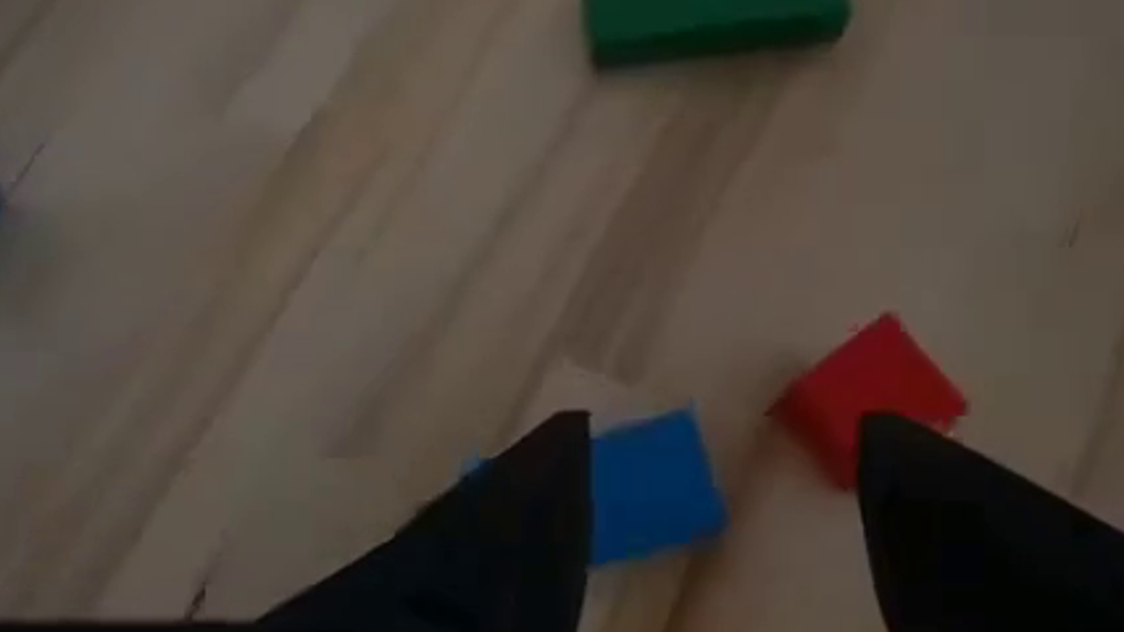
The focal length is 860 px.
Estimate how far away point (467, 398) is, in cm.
22.1
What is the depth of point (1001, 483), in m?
0.083
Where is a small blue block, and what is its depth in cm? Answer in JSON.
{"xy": [654, 480], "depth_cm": 20.4}
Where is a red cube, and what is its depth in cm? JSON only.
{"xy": [875, 391], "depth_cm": 19.6}
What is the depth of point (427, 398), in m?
0.220
